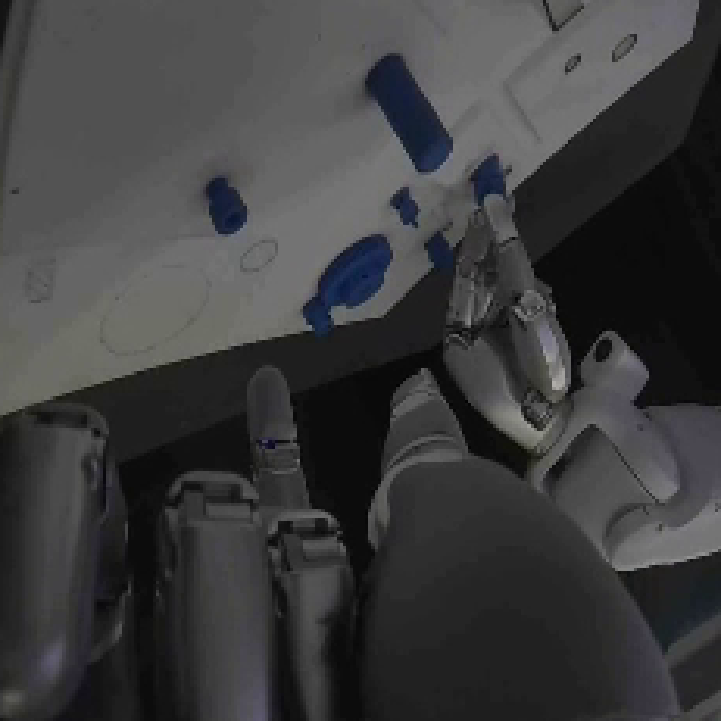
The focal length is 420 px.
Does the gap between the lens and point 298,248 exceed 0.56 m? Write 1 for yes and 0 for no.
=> 0
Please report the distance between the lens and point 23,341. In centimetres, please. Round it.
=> 15 cm
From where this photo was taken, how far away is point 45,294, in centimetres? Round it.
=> 15 cm
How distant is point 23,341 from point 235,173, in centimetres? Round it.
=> 11 cm
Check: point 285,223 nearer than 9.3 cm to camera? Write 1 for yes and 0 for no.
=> 0
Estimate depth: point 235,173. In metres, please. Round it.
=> 0.15 m
